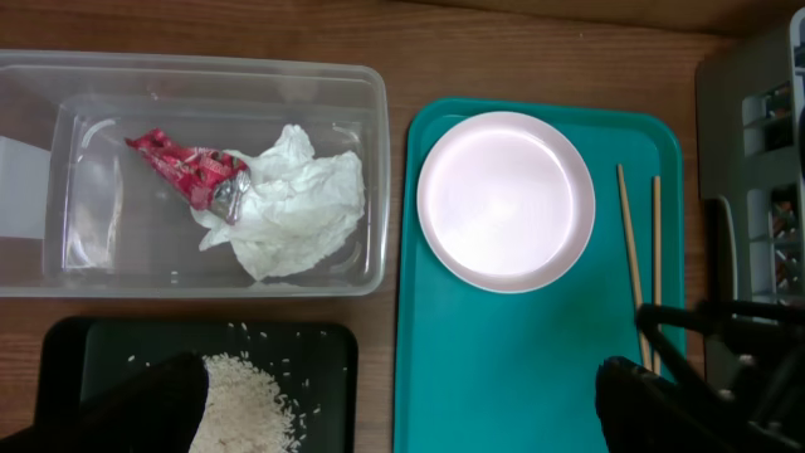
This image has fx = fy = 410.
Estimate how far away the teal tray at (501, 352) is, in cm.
44.5
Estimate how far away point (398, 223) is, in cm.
42.4
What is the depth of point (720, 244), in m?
0.446
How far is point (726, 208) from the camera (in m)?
0.430
